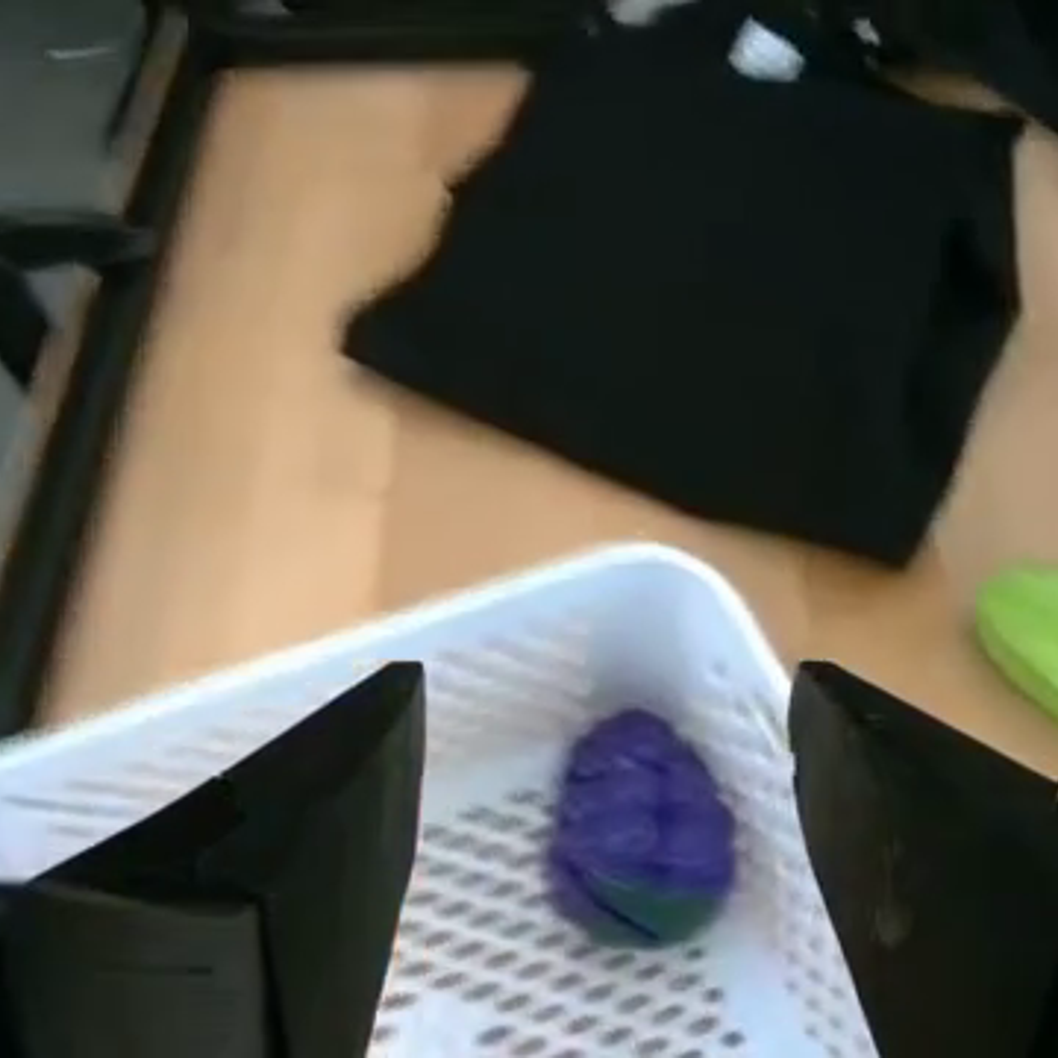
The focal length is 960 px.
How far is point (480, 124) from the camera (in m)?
0.44
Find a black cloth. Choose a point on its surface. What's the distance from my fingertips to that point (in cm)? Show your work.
Where the fingertips would meet: at (614, 705), depth ≈ 11.0 cm
Black cloth: at (709, 298), depth ≈ 35.7 cm
Ahead = object depth - fingertip depth = 35.7 - 11.0 = 24.7 cm
Right of the fingertips ≈ 5.9 cm
Down from the fingertips ≈ -10.9 cm
Straight-line distance = sqrt(ahead^2 + right^2 + down^2) = sqrt(24.7^2 + 5.9^2 + (-10.9)^2) = 27.6 cm
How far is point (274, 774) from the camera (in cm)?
7.5
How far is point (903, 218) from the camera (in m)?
0.37
